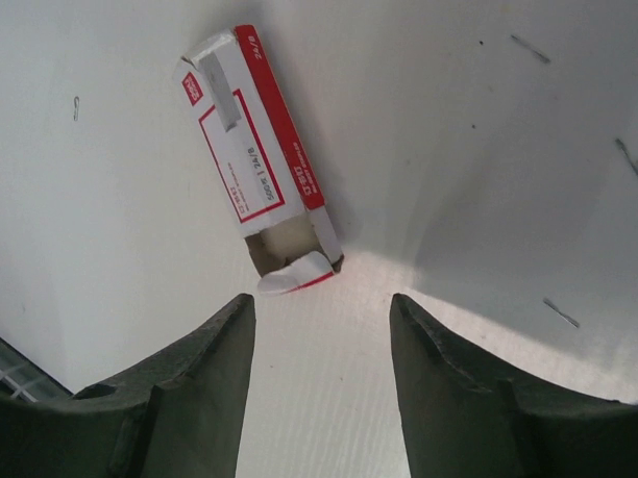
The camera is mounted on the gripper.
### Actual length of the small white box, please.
Approximately 9.3 cm

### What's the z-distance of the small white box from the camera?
Approximately 15.6 cm

